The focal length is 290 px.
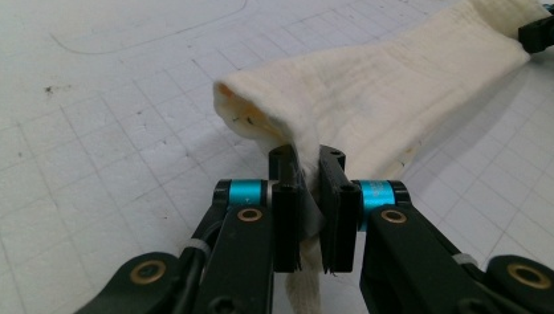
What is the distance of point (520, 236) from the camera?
14.1 centimetres

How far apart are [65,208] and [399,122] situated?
17.2 centimetres

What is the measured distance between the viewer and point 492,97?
205mm

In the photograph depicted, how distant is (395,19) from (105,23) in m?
0.234

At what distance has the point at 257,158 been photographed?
0.484 feet

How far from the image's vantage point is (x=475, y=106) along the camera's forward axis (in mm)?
196

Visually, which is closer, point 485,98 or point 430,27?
point 485,98

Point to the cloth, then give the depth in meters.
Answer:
(392, 97), 0.177 meters

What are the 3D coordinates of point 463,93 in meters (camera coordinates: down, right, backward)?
(-0.041, 0.121, -0.187)

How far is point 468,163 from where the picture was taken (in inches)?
6.49

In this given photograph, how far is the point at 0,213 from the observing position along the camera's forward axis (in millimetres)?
118

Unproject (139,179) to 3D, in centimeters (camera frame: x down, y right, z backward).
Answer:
(1.1, -6.4, -13.4)

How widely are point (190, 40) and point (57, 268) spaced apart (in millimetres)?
155

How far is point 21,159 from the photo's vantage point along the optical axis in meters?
0.132

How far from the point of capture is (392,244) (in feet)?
0.208

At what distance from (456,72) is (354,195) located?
0.175m

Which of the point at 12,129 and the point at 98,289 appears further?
the point at 12,129

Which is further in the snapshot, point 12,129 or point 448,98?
point 448,98
